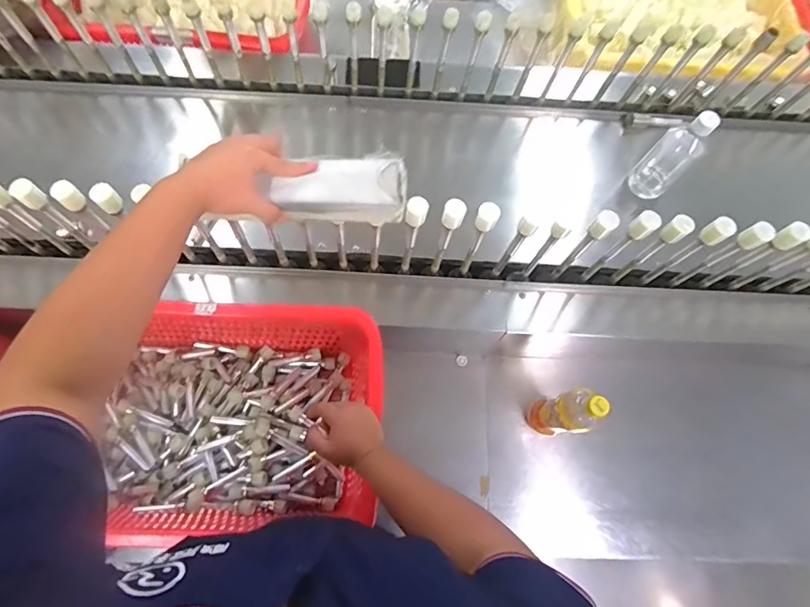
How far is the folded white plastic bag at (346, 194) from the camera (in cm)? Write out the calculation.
Opposite edges: (267, 194), (407, 182)
Physical size: about 16.7 cm
Size in the image = sqrt((407 - 267)^2 + (194 - 182)^2) = 141 px
Focal length: about 480 px
Depth = focal length * physical size / size in the image = 480 * 16.7 / 141 = 56.9 cm
